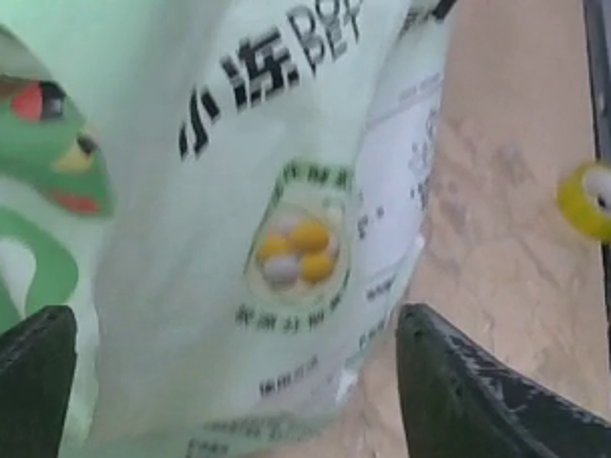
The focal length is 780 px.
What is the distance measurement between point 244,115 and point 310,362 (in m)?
0.076

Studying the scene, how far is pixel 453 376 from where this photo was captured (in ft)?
0.357

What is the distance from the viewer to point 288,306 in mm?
194

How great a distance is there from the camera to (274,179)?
0.175m

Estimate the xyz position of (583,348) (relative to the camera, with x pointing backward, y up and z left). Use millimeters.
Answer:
(-417, -62, -145)

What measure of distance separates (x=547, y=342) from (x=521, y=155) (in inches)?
5.01

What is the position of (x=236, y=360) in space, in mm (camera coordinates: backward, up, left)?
(-201, -33, 18)

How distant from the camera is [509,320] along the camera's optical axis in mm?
409

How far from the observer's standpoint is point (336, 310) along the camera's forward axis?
0.204 metres

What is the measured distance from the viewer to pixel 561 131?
51.0cm

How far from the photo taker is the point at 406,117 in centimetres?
28.1

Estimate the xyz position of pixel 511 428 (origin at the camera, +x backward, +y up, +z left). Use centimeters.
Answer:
(-8.9, -2.2, -2.3)

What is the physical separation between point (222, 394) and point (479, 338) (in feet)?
0.715

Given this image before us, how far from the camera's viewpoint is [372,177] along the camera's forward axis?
0.277m

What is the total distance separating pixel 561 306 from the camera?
0.427 m
